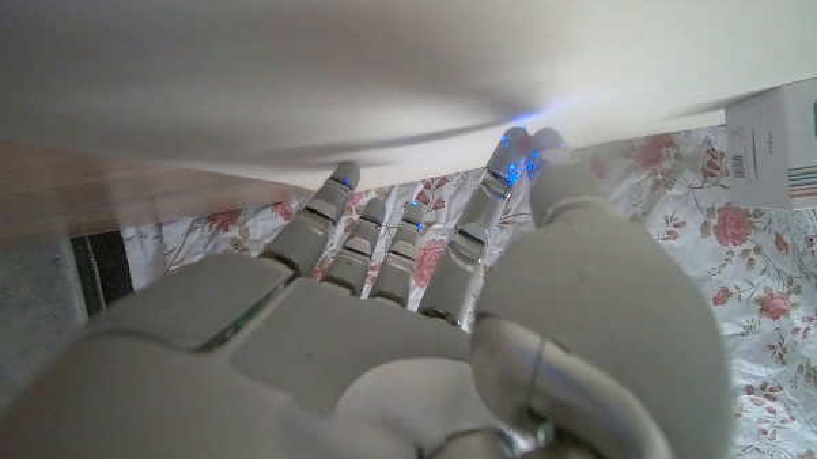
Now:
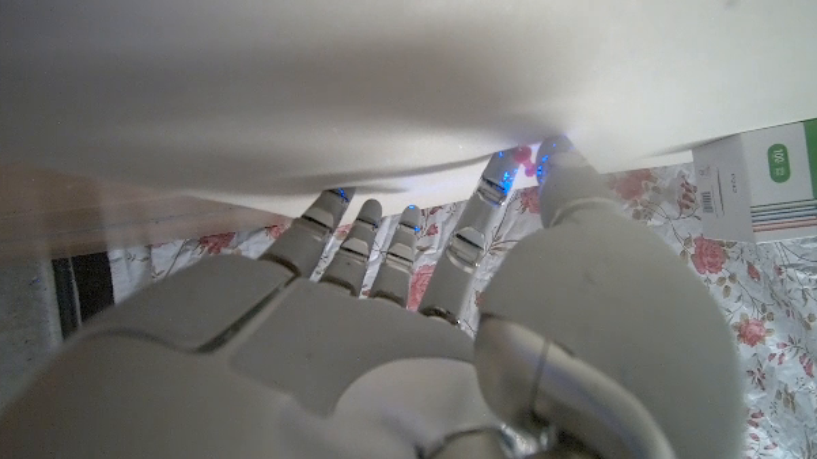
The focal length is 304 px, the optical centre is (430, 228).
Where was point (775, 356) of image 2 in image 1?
[799, 330]
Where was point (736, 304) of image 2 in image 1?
[760, 277]
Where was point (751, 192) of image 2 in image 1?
[790, 153]
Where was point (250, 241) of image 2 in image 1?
[257, 217]
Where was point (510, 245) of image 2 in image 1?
[518, 220]
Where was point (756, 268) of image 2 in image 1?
[785, 239]
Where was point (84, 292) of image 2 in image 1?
[104, 269]
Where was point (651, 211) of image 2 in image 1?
[672, 180]
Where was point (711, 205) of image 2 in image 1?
[743, 170]
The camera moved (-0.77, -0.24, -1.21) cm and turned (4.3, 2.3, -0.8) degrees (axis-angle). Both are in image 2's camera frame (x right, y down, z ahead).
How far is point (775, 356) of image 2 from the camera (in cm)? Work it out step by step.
Match in image 1: (799, 330)
Lens distortion: small, but non-square pixels can throw off triangulation
Estimated depth: about 63.4 cm
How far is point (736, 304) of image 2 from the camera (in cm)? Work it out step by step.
Match in image 1: (760, 277)
Lens distortion: small
Without the rotation = (760, 277) rotated by (-4.3, -2.3, 0.8) degrees = (738, 303)
Disparity in x = 738 - 736 = 2 px, too small to triangulate
Estimated depth: about 62.3 cm
